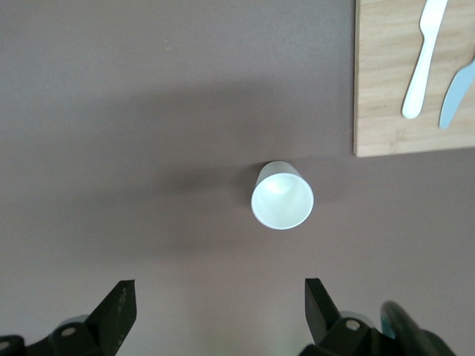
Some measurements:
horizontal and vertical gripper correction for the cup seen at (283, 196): 78 millimeters to the right; 4 millimeters up
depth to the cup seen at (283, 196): 424 millimeters
